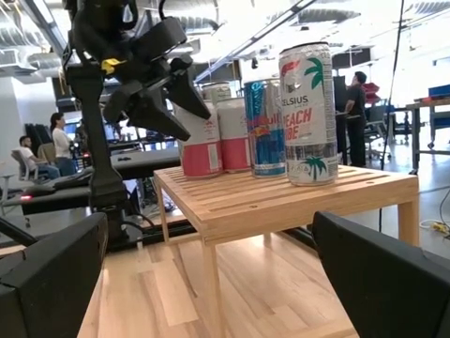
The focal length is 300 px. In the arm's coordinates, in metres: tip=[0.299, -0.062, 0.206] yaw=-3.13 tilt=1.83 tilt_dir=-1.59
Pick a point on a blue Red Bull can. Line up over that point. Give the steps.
Blue Red Bull can: pixel (264, 127)
Where the gripper would land: below the picture
Offset right in the picture ≈ 0.104 m
Offset up in the picture ≈ 0.312 m
Picture right, in the arm's axes = (cos(yaw), sin(yaw)) = (cos(-3.13), sin(-3.13)) = (-1.000, -0.012)
Picture up, in the arm's axes = (-sin(yaw), cos(yaw)) = (0.012, -1.000)
Move = offset right × picture right + offset up × picture up = 0.104 × (-1.000, -0.012) + 0.312 × (0.012, -1.000) = (-0.100, -0.313) m
New position = tip + move = (0.299, -0.062) + (-0.100, -0.313) = (0.199, -0.375) m
Distance to move = √((-0.100)² + (-0.313)²) = 0.329 m
Lined up already (within 0.02 m)? 0.329 ≥ 0.02, so no
